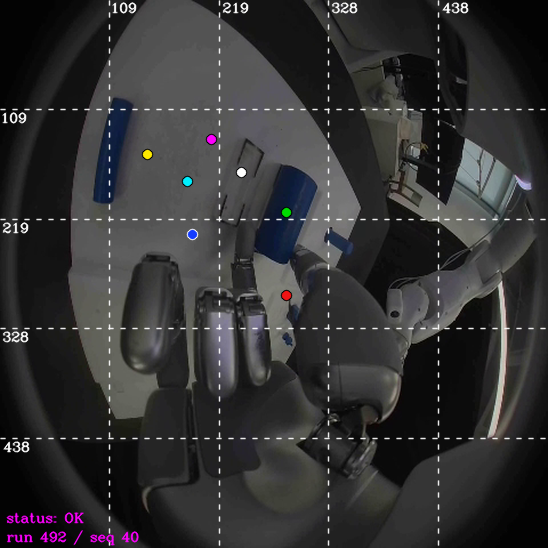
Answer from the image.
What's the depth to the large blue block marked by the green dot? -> Depth: 0.119 metres.
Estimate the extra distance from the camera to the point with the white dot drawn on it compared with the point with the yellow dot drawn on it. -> Something like 0.038 metres.
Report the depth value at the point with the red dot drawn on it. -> 0.229 metres or so.
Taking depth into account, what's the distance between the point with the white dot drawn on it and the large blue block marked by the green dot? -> Around 0.043 metres.
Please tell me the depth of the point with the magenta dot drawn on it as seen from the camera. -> I'd say 0.091 metres.
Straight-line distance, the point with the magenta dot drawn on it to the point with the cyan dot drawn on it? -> Around 0.031 metres.
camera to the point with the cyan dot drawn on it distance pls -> Maybe 0.095 metres.
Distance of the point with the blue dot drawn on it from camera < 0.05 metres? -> No
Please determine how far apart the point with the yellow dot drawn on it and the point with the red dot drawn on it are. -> About 0.209 metres.
